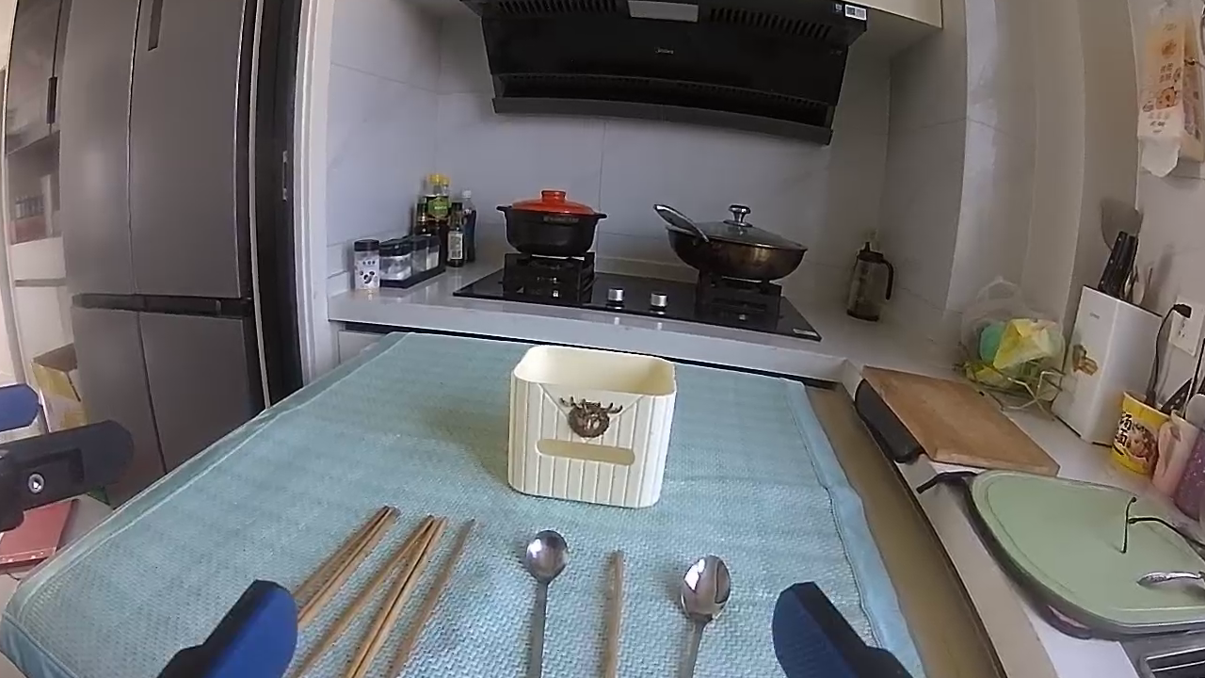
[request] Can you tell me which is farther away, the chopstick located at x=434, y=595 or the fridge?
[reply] the fridge
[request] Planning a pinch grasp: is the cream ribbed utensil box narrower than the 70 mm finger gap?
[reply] no
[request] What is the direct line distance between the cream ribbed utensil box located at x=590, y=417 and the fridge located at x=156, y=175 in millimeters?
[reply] 1243 mm
